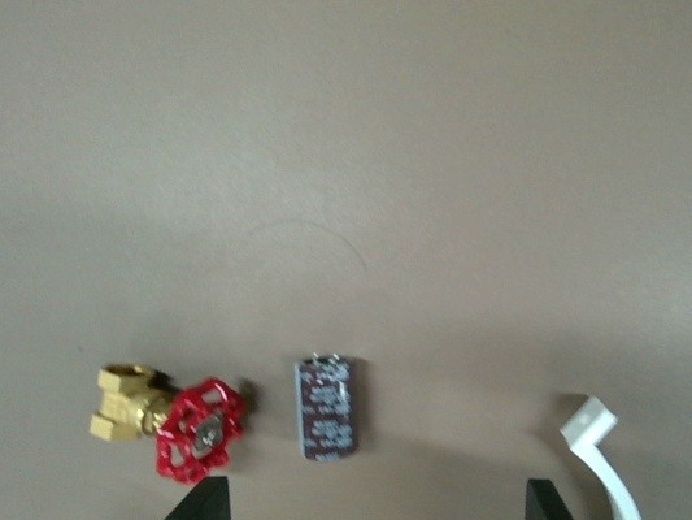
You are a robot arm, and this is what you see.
**Which sideways error, right or left from the camera's view, does the gripper have when the red-handled brass valve is the reference?**
right

**Imagine a barrier running down the right edge of the frame. Which would be nearer to it sideways, the dark electrolytic capacitor or the red-handled brass valve?**
the dark electrolytic capacitor

